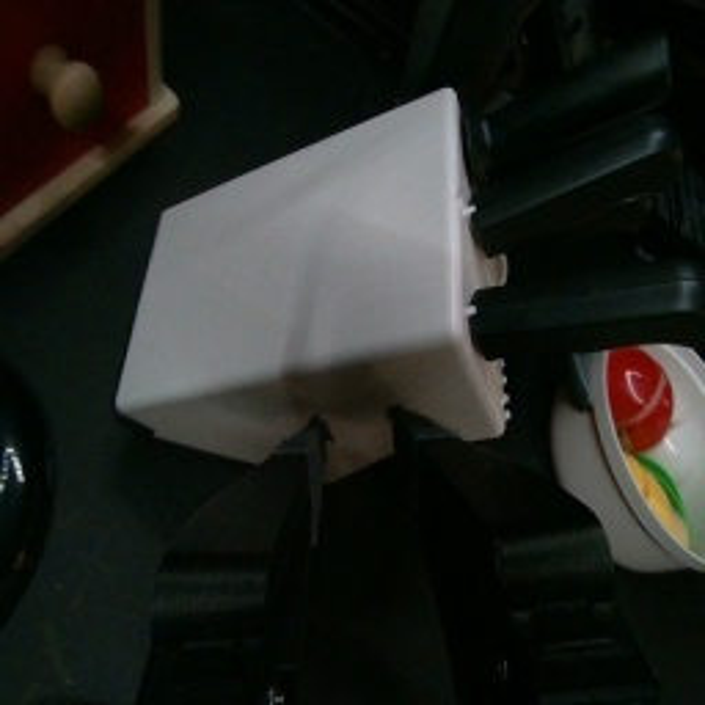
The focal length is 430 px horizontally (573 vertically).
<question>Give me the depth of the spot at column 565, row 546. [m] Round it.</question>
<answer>~0.07 meters</answer>
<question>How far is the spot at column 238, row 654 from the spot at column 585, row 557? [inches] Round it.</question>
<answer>~2 inches</answer>
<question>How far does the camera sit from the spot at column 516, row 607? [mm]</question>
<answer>~71 millimeters</answer>
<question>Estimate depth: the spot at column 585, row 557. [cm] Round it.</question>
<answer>~7 centimeters</answer>
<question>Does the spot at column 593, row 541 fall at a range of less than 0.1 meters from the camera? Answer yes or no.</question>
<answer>yes</answer>
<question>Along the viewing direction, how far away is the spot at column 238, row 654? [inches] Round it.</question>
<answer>~3 inches</answer>
